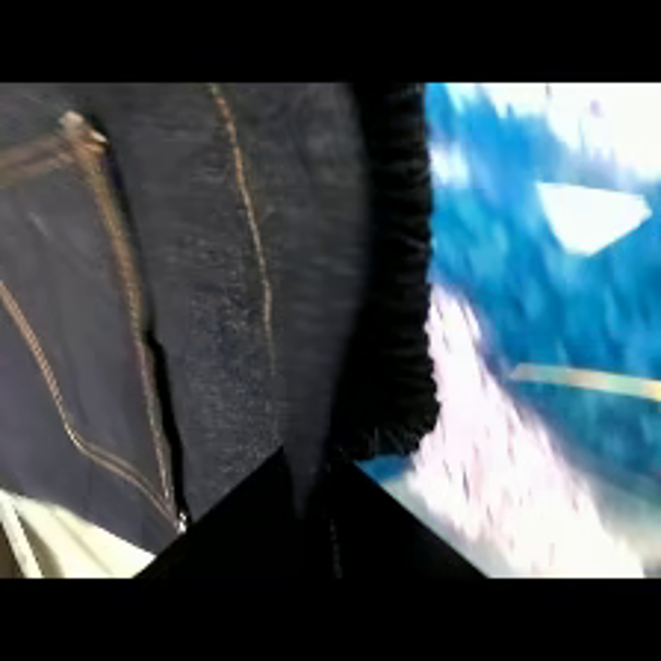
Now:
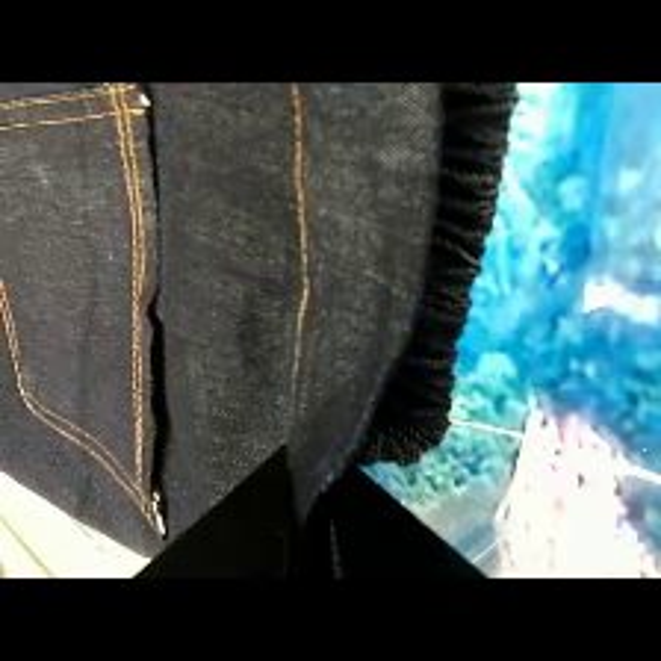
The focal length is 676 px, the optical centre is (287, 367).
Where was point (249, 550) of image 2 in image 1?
on the gripper
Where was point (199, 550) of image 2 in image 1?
on the gripper
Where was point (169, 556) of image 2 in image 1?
on the gripper
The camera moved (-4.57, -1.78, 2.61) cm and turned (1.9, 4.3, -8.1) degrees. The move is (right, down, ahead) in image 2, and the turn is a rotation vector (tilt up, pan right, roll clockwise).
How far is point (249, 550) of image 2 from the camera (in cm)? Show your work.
Same point in image 1: it moves with the camera, so can't triangulate
Depth ≈ 10.9 cm
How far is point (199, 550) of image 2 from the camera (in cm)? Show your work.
Same point in image 1: it moves with the camera, so can't triangulate
Depth ≈ 10.9 cm
